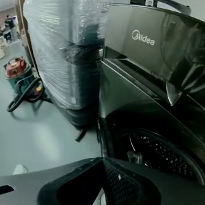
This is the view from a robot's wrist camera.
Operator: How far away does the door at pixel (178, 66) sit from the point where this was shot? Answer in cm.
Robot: The camera is 11.4 centimetres from the door at pixel (178, 66).
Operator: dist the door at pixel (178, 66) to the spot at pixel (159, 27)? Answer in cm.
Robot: Around 5.9 centimetres.
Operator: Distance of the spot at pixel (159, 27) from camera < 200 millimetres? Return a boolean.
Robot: True
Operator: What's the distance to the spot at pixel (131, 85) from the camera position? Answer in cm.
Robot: It's about 19.8 centimetres away.
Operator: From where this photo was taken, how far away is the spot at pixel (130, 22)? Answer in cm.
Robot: Somewhere near 14.2 centimetres.
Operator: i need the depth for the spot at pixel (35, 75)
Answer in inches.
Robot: Somewhere near 50.0 inches.
